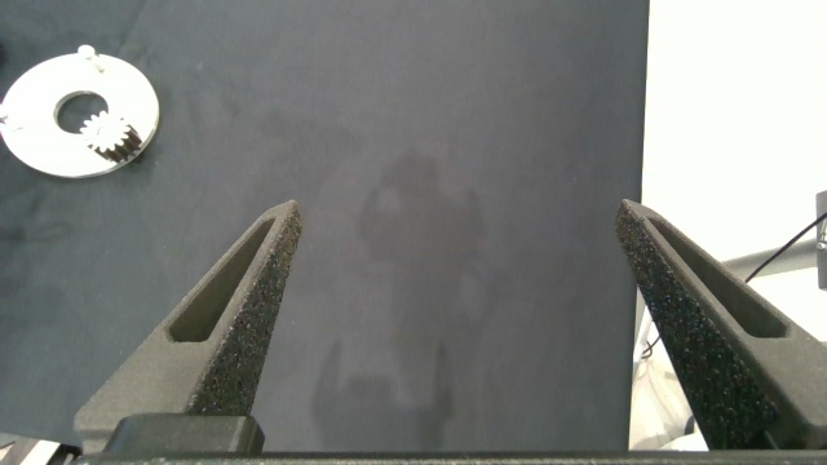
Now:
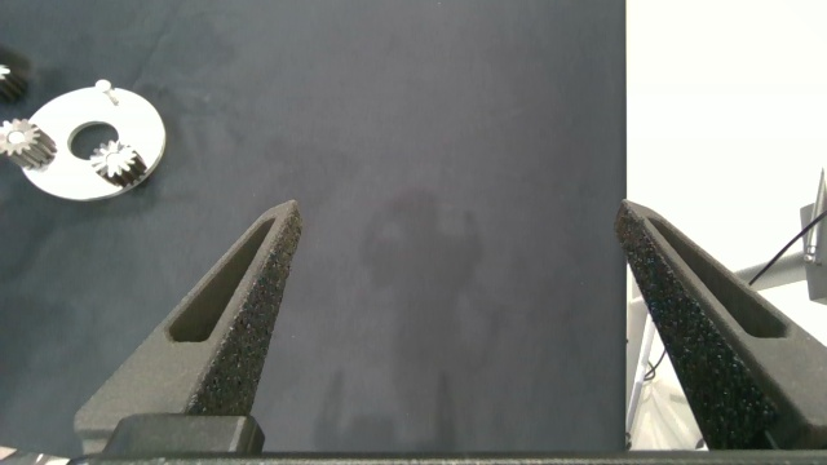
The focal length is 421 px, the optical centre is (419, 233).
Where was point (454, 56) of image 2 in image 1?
[464, 24]
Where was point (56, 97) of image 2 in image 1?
[37, 64]
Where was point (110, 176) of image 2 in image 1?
[102, 151]
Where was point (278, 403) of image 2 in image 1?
[278, 390]
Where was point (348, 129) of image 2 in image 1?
[350, 103]
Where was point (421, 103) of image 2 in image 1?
[429, 76]
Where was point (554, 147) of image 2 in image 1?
[568, 126]
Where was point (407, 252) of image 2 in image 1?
[412, 236]
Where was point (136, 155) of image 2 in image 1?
[130, 129]
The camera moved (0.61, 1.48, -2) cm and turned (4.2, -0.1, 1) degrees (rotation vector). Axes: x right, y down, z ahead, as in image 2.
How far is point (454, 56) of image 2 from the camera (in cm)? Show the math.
Same point in image 1: (464, 24)
Lens distortion: small
Corrected for the turn = (464, 24) rotated by (-4.2, 0.1, -1) degrees = (460, 60)
Parallax in x = 460 - 454 = 6 px, too small to triangulate
Depth ~ 57.3 cm
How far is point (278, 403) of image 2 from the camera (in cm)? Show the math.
Same point in image 1: (278, 390)
Lens distortion: small
Corrected for the turn = (278, 390) rotated by (-4.2, 0.1, -1) degrees = (278, 429)
Parallax in y = 429 - 403 = 26 px
Pixels from centre = 429 - 233 = 196 px
Depth = (focal length * move down - pixels from centre * move ahead) / parallax = (421 * 1.48 - 196 * (-2)) / 26 = (623.08 - (-392)) / 26 = 1015.08 / 26 = 39.0 cm
